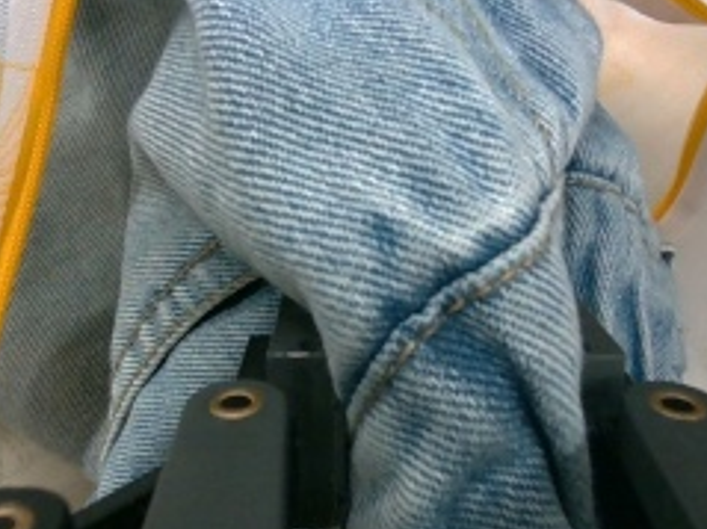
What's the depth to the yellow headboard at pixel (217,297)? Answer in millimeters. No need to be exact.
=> I don't see any yellow headboard in this image.
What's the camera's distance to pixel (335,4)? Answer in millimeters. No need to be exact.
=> It's about 81 mm away.
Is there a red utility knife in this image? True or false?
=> False
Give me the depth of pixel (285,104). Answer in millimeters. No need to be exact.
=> I'd say 74 mm.
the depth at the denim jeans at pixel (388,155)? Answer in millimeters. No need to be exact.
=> Maybe 73 mm.
